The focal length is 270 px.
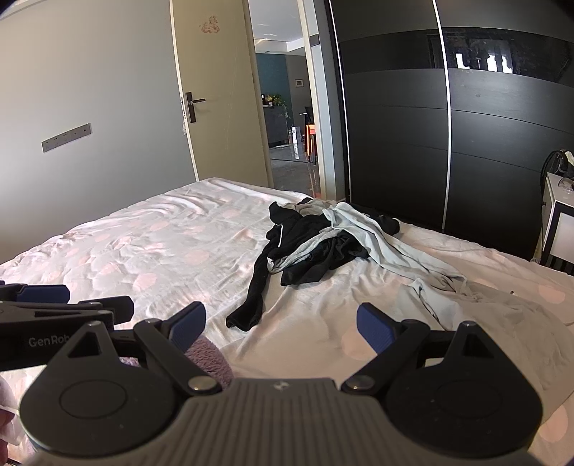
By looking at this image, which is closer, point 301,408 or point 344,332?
point 301,408

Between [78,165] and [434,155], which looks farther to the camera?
[78,165]

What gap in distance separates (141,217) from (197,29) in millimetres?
1771

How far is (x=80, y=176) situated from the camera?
1.57 meters

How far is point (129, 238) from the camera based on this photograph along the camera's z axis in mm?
851

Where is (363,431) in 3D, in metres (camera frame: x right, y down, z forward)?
(0.016, 0.037, 0.041)

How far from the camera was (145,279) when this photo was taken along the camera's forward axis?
1.985 ft

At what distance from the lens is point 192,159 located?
2028 millimetres

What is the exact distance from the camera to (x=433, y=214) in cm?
150.9

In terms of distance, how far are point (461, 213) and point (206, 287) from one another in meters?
1.49

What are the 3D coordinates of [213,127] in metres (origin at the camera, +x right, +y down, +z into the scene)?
(-0.578, -0.943, 2.046)

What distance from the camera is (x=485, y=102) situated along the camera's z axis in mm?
960

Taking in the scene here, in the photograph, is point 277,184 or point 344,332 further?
point 277,184

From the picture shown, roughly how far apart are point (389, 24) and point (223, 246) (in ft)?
5.28

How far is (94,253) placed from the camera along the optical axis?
780 millimetres

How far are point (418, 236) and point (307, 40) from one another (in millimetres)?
1783

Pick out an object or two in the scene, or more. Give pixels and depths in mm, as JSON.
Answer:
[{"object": "pale grey-blue garment", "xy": [390, 244], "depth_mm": 575}, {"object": "black garment", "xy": [306, 230], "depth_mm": 644}]

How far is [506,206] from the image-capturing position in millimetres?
1093
